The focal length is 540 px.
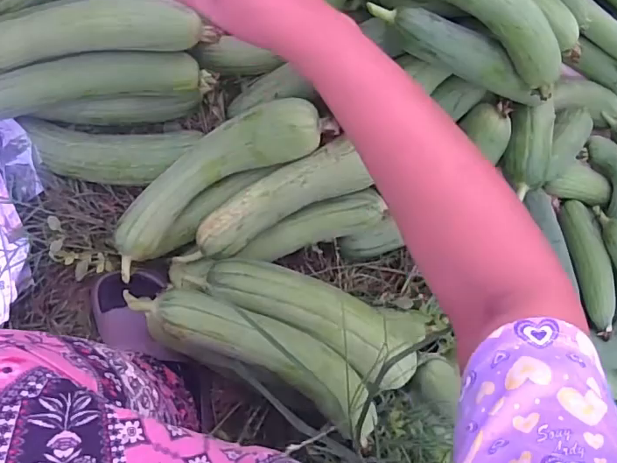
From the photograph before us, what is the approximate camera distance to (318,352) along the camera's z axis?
1.667 ft

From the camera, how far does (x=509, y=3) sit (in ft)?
1.482

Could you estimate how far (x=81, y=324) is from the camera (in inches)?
23.35

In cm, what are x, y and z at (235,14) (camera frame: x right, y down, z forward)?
(-4.4, -15.1, 35.2)

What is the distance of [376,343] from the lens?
54.2cm

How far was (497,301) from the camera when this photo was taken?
31.3 centimetres

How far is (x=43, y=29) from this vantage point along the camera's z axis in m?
0.462

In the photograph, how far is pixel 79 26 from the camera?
0.463m

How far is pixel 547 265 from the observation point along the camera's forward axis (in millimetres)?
303

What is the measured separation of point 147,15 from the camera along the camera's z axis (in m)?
0.469

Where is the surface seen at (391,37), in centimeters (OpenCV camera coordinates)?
(8.9, -18.9, 50.6)

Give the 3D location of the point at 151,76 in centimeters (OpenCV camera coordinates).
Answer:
(-15.2, -15.9, 51.3)
